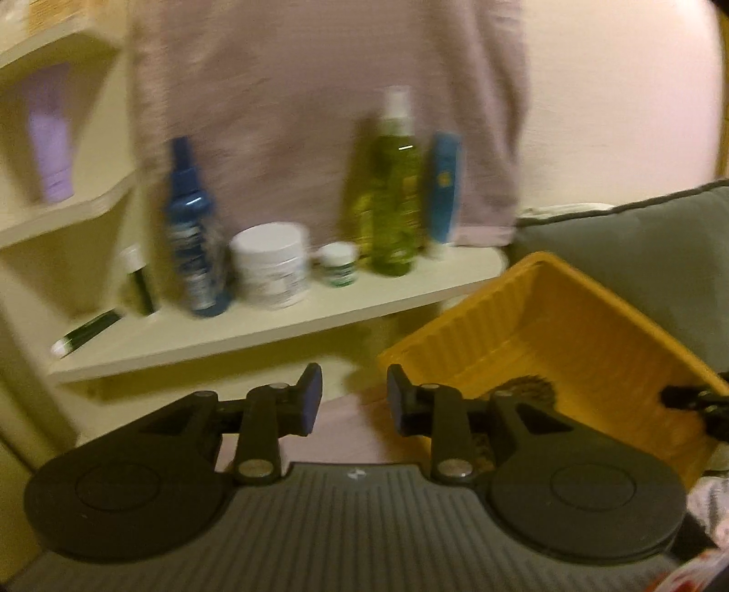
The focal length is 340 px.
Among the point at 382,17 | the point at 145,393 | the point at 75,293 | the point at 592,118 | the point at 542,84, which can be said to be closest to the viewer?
the point at 382,17

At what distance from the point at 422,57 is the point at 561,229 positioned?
0.888 ft

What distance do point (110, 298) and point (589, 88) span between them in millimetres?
777

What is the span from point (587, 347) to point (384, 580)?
335 millimetres

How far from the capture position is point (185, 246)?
9.42 inches

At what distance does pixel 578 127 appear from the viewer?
454 mm

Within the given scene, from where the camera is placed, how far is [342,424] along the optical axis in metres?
0.294

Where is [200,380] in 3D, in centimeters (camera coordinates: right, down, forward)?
(-17.3, 10.2, 34.0)

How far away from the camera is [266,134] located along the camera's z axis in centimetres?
26.3

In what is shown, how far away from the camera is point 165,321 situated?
10.58 inches

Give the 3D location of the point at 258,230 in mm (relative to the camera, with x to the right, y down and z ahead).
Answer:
(-87, -52, 290)

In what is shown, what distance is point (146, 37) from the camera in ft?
0.581

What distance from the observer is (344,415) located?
30.2 cm

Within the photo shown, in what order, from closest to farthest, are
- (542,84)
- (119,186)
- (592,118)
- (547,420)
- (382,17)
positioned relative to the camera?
(547,420) → (119,186) → (382,17) → (542,84) → (592,118)

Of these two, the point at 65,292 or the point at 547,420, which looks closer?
the point at 547,420

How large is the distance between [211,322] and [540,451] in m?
0.266

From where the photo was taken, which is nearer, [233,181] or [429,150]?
[233,181]

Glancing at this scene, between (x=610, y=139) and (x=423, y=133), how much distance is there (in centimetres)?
50.3

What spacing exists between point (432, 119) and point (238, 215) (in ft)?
0.703

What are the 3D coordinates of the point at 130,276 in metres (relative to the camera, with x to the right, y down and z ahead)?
(-0.192, -0.011, 0.243)

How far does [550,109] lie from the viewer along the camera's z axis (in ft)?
1.354

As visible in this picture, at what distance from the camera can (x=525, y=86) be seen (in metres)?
0.320
